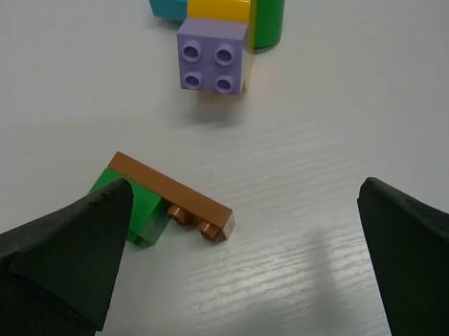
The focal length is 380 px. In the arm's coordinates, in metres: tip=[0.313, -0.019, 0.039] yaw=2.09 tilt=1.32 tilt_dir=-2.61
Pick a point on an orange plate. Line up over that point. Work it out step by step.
Orange plate: pixel (171, 190)
Where the gripper would land: (248, 223)
Offset right in the image ≈ -0.034 m
Offset up in the image ≈ 0.008 m
Image right, in the arm's axes = (cos(yaw), sin(yaw)) = (cos(2.09), sin(2.09)) = (-0.496, 0.868)
Image up, in the arm's axes = (-sin(yaw), cos(yaw)) = (-0.868, -0.496)
Move = offset right · image right + offset up · image up = -0.034 · (-0.496, 0.868) + 0.008 · (-0.868, -0.496) = (0.010, -0.033) m
New position = tip + move = (0.313, -0.019) + (0.010, -0.033) = (0.323, -0.052) m
Distance to move = √(0.010² + (-0.033)²) = 0.034 m
Lined up before moving (within 0.02 m)? 0.034 ≥ 0.02, so no
